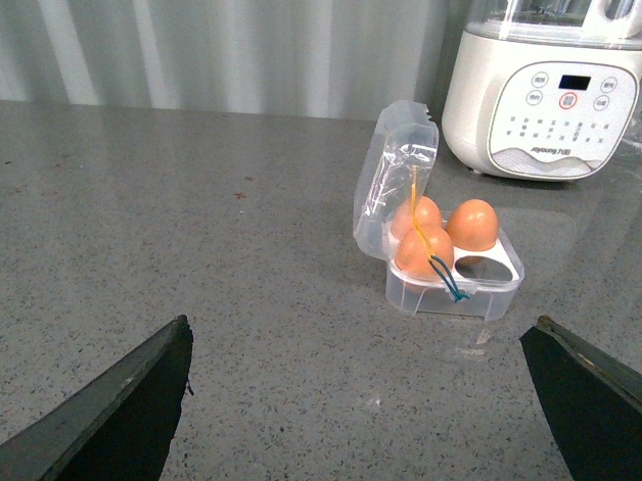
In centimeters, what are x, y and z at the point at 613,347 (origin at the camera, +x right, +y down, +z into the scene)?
(20.8, 7.6, 28.5)

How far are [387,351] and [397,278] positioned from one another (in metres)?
0.05

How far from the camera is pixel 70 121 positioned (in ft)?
2.22

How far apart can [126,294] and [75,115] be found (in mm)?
546

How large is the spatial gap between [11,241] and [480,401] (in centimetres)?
40.2

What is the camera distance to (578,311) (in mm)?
316

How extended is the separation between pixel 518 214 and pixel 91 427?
47.4 centimetres

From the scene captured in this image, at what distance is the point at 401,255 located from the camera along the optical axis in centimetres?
29.7

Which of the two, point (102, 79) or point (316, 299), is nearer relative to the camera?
point (316, 299)

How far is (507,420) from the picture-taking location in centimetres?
23.0

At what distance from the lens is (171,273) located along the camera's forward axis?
0.33 metres

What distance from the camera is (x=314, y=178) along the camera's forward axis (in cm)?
51.3

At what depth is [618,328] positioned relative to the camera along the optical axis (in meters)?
0.30

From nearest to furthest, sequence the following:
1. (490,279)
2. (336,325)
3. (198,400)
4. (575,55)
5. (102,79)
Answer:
(198,400) < (336,325) < (490,279) < (575,55) < (102,79)

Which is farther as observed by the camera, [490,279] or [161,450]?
[490,279]

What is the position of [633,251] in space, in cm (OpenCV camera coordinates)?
(31.1, 1.1, 40.2)

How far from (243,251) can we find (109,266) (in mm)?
111

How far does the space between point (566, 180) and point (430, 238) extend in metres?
0.32

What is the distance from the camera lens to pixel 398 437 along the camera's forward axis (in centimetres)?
21.8

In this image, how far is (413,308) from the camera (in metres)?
0.30

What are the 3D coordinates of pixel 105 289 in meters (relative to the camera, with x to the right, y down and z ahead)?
(-0.165, 0.038, 0.311)

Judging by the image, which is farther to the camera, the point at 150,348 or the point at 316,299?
the point at 316,299

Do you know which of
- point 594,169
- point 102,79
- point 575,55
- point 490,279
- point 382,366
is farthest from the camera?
point 102,79
